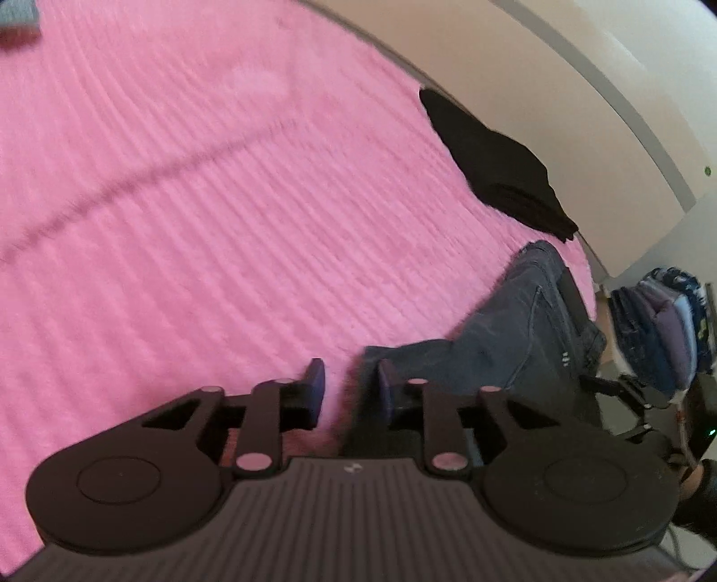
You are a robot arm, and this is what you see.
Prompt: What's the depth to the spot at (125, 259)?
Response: about 13.6 cm

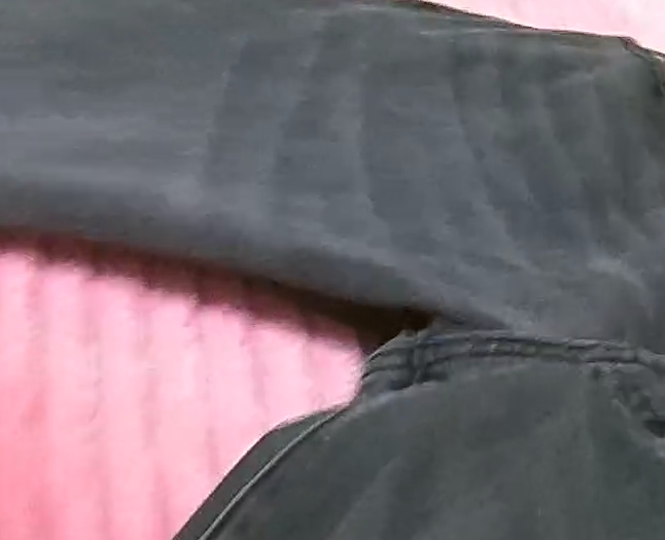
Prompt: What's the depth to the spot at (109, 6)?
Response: about 35.4 cm

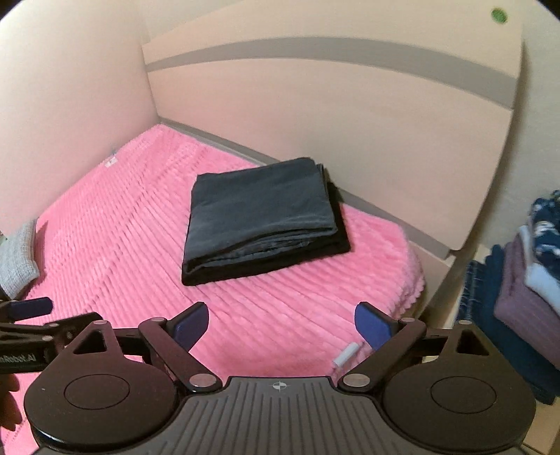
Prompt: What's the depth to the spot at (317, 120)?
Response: about 55.9 cm

